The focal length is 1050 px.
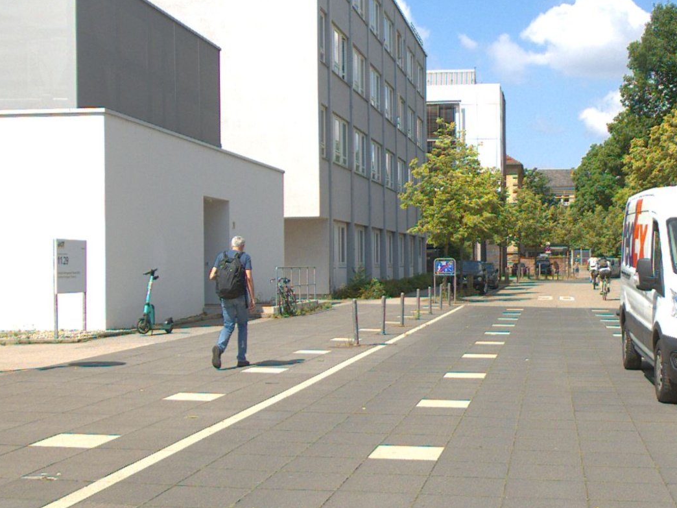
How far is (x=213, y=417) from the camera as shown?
10142mm

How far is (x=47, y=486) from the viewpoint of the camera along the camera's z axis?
712 centimetres

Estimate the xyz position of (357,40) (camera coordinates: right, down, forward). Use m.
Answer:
(0.91, -9.53, 49.27)

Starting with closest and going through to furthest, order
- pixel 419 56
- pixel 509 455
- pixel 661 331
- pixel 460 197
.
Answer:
pixel 509 455 < pixel 661 331 < pixel 460 197 < pixel 419 56

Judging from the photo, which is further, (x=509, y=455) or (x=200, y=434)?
(x=200, y=434)

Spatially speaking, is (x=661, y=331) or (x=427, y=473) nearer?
(x=427, y=473)

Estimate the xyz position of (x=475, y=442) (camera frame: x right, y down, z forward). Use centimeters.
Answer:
(115, 152, 877)

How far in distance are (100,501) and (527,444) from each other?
3.63 m

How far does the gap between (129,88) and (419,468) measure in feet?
70.1

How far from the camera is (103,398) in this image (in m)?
11.6

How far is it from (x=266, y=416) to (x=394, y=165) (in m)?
51.3

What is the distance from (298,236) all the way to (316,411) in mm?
32305

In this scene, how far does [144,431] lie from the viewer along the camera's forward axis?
30.6 feet

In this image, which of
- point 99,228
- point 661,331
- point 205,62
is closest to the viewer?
point 661,331

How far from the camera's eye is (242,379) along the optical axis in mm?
13371

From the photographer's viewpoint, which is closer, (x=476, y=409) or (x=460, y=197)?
(x=476, y=409)

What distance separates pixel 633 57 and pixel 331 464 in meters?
60.5

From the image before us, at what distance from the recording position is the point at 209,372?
14.3 m

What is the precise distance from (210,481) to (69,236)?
15.9 m

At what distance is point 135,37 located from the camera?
2785cm

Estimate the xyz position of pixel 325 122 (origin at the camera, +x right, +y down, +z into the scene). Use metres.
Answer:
(-0.51, -5.09, 42.61)

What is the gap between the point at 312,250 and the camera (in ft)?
140

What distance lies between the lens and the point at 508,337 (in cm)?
2081
